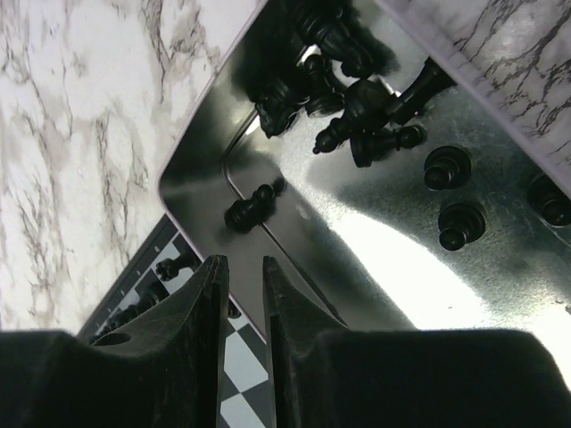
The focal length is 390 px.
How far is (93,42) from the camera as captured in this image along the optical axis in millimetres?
233

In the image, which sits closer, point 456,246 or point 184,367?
point 184,367

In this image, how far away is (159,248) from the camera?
0.230 meters

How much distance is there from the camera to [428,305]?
16.9 centimetres

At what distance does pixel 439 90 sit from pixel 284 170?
78 mm

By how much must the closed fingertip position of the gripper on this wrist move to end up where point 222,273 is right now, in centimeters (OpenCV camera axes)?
(-0.5, 0.0, -1.9)

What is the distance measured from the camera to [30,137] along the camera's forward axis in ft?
1.015

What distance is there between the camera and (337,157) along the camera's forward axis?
171 mm

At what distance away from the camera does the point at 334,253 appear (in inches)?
7.31

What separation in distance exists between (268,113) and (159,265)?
0.092 meters

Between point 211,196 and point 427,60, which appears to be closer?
point 427,60

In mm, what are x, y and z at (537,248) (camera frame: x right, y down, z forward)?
(88, 12, 141)

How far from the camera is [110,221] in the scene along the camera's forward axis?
0.921 ft

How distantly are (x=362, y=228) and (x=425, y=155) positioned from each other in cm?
4.2

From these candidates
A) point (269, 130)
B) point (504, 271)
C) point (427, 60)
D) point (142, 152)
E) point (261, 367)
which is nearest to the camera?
point (427, 60)

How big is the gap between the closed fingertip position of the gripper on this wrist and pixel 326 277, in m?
0.058

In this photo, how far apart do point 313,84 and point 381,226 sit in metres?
0.066

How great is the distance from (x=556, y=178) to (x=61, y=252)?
1.191ft

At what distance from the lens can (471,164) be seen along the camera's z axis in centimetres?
14.4

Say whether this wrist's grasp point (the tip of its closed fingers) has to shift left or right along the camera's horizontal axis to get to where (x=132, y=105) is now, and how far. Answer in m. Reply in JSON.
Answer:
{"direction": "left", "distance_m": 0.078}

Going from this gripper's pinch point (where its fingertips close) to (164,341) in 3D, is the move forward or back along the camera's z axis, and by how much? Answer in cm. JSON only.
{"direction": "back", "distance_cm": 7.9}

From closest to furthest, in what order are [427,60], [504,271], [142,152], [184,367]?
1. [184,367]
2. [427,60]
3. [504,271]
4. [142,152]

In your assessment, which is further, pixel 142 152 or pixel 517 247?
pixel 142 152

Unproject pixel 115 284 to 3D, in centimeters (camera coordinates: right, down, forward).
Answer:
(-12.4, 5.2, 27.3)

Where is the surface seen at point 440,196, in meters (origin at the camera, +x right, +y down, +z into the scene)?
(0.059, -0.007, 0.153)

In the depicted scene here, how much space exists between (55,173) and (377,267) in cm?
26.8

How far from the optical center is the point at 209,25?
0.185m
